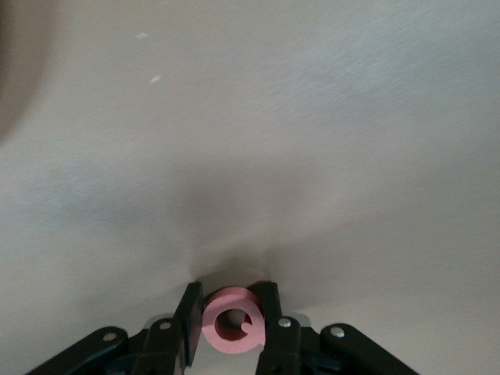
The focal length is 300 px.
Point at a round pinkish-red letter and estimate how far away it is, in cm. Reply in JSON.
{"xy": [212, 324], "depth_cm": 15.3}
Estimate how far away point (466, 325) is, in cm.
16.3
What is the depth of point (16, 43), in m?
0.142
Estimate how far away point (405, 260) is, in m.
0.158
